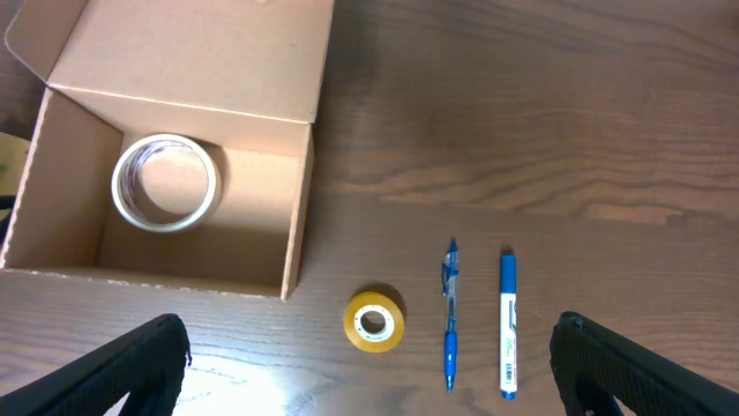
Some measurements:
To come at the white roll from its side facing away from the gripper, should you approach it from its left or right, in the camera's view?
[A] right
[B] left
B
Were the white roll exchanged with an item placed at the very middle of the picture, in which direction, right or left, would the white roll be carried?
[A] left
[B] right
B
